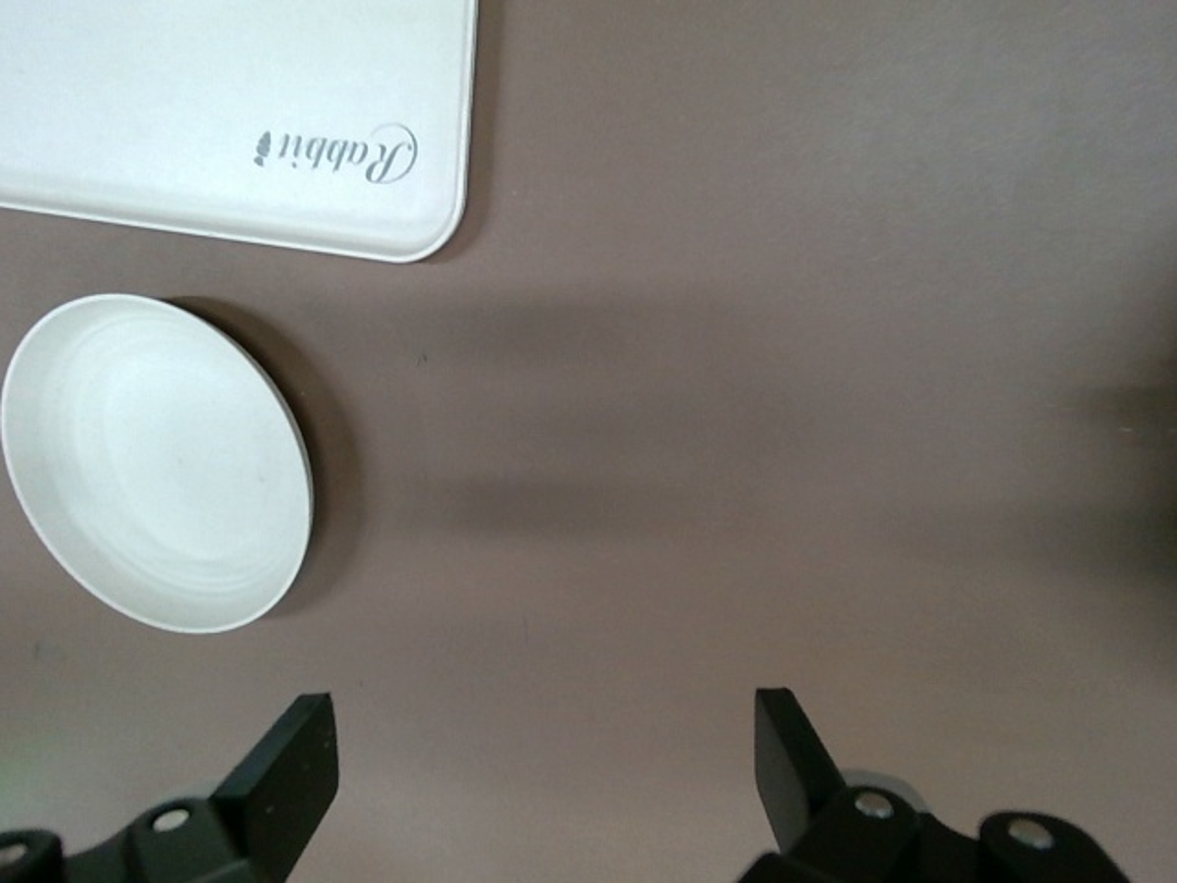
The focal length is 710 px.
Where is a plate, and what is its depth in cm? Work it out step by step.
Position in the image: (155, 460)
Edge pixels: (27, 332), (286, 591)
Size in pixels = √((286 − 27)² + (591 − 332)²) = 366 px
Physical size ≈ 19.1 cm
Depth = focal length × physical size / size in pixels = 710 × 19.1 / 366 = 37.1 cm
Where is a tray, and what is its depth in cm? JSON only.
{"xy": [239, 109], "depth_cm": 32.9}
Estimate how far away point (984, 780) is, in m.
0.351
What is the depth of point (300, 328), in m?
0.364
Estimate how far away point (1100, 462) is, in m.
0.299
